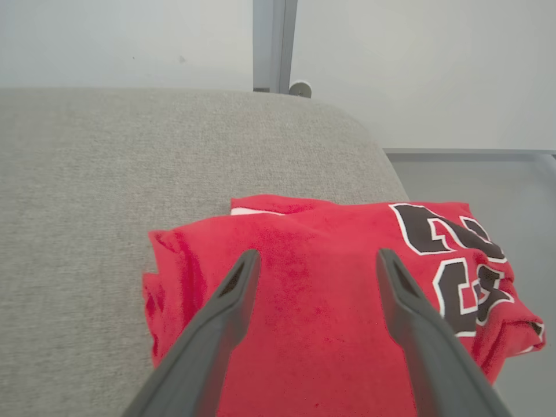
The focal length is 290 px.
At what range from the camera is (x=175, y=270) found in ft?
0.51

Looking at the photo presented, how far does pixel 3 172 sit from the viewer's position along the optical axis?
0.23 m

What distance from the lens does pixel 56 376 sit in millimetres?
157

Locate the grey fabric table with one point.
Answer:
(86, 191)

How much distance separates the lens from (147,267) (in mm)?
196

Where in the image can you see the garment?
(317, 302)

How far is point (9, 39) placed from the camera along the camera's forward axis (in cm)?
37.6

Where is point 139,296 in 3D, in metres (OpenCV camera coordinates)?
(-0.084, 0.054, 0.185)

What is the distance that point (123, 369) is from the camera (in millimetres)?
162

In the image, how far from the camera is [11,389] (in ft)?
0.50

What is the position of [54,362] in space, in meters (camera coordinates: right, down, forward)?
(-0.118, 0.082, 0.161)

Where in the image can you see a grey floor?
(549,261)

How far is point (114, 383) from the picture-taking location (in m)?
0.16
